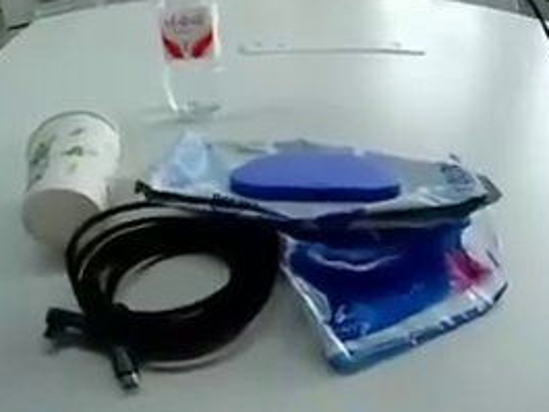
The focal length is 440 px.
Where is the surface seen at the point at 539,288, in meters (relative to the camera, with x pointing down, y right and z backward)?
(0.048, 0.183, -0.254)

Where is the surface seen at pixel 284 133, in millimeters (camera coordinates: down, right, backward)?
(-65, 11, -394)

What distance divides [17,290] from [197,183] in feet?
0.438

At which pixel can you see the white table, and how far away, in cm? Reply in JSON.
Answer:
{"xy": [494, 386], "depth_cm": 19.6}

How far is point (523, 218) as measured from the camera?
31.4 centimetres

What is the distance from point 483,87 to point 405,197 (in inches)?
16.17

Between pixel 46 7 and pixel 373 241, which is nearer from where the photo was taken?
pixel 373 241

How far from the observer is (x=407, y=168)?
29.6 centimetres

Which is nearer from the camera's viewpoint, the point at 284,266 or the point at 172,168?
the point at 284,266

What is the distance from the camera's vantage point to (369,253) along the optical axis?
0.756ft

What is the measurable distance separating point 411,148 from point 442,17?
74.5 centimetres

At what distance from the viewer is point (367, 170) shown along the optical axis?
28.3cm

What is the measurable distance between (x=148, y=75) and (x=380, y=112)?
28.6 centimetres

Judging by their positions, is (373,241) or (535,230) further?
(535,230)

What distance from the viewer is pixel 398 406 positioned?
0.187 metres

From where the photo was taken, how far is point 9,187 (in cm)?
32.0

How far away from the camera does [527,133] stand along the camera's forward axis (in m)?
0.445

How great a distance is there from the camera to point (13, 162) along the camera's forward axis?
0.355m
